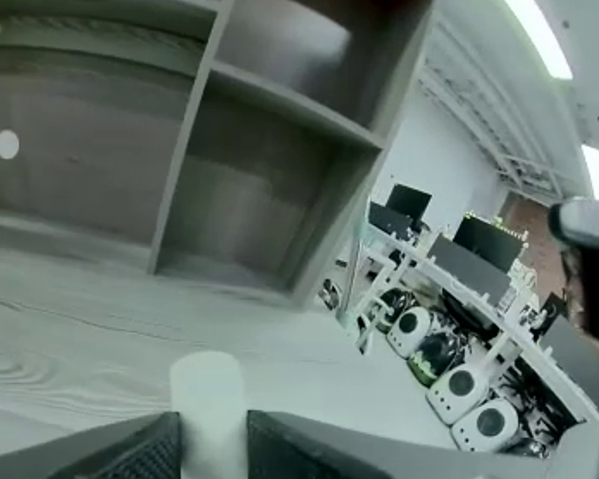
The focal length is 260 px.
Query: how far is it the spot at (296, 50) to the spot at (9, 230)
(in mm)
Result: 526mm
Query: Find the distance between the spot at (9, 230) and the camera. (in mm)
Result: 227mm
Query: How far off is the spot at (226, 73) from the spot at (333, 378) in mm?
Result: 367mm
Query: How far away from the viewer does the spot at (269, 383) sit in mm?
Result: 235mm
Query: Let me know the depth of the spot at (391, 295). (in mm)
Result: 2603mm
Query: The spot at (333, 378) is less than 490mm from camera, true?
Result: Yes
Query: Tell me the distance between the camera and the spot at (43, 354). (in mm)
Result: 125mm
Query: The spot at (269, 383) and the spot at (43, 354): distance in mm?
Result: 213mm
